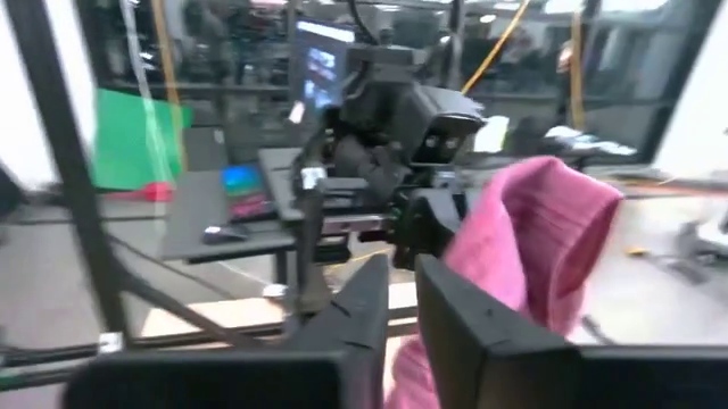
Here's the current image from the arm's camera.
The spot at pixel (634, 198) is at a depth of 385.1 centimeters.
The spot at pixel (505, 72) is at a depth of 381.1 centimeters.
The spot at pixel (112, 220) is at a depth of 284.3 centimeters.
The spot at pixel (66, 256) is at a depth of 241.3 centimeters.
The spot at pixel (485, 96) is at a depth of 388.3 centimeters.
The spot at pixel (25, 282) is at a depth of 216.6 centimeters.
